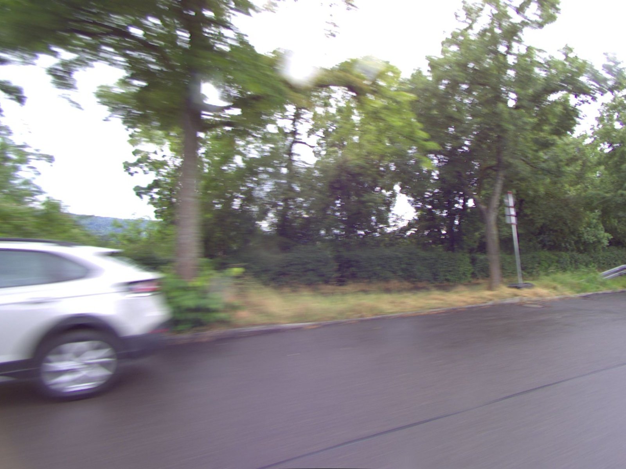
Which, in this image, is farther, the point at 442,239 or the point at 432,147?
the point at 442,239

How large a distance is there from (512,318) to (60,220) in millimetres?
12097

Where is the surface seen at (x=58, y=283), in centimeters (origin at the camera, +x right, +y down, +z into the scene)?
(-246, 46, 383)

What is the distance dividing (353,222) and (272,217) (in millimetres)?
2903

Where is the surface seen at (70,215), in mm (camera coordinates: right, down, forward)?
(-8000, -587, 13055)

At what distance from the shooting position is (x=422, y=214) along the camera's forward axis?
668 inches

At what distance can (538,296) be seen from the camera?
10519mm

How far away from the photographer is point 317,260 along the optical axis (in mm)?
12305

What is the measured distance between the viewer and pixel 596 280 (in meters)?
12.8

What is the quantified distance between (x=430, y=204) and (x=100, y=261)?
1476 cm

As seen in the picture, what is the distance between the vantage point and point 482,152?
11592 millimetres

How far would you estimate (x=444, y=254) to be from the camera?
48.4 feet

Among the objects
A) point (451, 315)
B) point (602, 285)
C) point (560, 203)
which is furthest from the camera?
point (560, 203)

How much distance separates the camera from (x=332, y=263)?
12.6m

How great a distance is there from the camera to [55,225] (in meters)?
12.2

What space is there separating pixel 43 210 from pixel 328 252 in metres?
8.73

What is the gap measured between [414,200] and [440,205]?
2.49 metres

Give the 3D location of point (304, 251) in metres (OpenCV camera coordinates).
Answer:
(-0.24, 0.50, 12.22)

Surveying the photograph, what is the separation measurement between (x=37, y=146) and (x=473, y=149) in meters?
17.3

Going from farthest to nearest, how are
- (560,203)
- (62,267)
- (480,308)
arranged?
(560,203)
(480,308)
(62,267)

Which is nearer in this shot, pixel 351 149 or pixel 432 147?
pixel 432 147

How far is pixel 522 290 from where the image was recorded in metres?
10.7

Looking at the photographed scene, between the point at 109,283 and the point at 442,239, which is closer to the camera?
the point at 109,283
